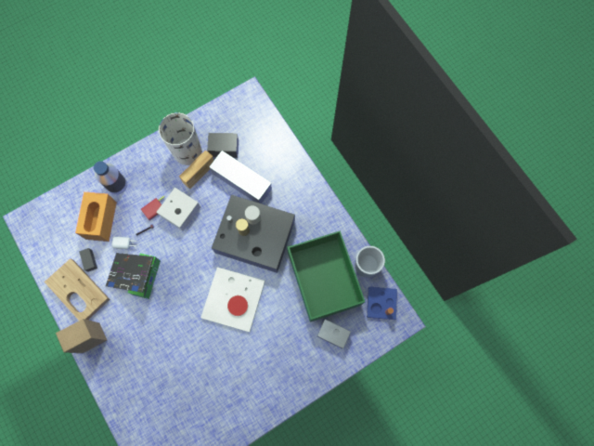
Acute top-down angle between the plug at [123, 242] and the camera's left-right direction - 3°
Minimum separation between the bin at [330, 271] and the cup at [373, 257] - 1.0 cm
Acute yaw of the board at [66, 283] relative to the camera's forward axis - 46°
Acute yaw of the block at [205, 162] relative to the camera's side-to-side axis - 48°
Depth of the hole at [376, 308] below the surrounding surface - 0.9 cm
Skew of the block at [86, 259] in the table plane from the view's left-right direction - 69°
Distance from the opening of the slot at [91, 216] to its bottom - 4.2 cm
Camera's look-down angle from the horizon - 75°
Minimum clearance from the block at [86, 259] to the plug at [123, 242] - 4.8 cm
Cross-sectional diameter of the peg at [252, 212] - 3.2 cm
